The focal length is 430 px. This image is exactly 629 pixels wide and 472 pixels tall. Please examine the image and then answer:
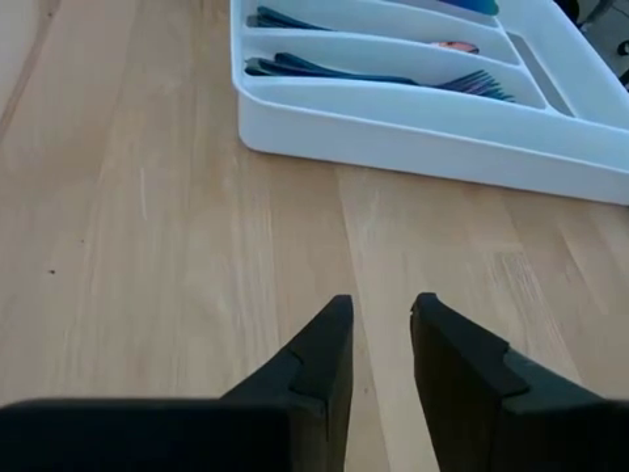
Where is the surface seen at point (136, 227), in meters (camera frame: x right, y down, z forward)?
(-0.090, -0.004, 0.221)

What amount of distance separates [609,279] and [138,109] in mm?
362

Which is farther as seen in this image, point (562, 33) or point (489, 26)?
point (562, 33)

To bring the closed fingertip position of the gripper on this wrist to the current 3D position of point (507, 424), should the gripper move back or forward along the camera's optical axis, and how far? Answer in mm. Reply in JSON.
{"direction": "back", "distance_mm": 53}

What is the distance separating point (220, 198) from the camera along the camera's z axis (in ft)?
0.811

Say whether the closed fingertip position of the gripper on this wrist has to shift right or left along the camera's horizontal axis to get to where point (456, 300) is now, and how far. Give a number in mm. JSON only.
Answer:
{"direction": "right", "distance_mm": 72}

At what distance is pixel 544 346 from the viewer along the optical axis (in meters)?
0.258

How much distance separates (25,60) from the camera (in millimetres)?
261

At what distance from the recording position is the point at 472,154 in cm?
29.1

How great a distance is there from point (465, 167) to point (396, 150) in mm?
60

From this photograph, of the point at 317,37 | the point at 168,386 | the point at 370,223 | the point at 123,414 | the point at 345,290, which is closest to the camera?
the point at 123,414

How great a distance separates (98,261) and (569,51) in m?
0.507

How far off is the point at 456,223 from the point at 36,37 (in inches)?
11.88

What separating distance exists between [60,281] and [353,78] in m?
0.236

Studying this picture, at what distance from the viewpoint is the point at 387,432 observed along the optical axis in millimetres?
199

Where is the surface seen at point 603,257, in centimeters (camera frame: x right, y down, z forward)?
(23.5, 1.8, 32.9)

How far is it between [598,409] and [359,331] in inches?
7.44

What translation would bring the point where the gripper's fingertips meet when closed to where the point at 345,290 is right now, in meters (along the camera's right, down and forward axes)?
(0.001, 0.011, 0.129)

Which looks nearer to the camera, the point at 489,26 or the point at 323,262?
the point at 323,262

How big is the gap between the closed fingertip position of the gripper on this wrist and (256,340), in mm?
112

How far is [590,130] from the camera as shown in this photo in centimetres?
32.2

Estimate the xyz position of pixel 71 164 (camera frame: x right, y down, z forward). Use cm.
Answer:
(-12.9, -3.8, 23.0)

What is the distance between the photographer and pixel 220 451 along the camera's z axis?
0.117ft

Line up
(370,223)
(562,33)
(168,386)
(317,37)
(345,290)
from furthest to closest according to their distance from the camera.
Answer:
(562,33) > (317,37) > (370,223) > (345,290) > (168,386)

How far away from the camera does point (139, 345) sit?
0.189 metres

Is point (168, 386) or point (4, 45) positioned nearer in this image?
point (168, 386)

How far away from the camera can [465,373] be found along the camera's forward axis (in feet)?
0.220
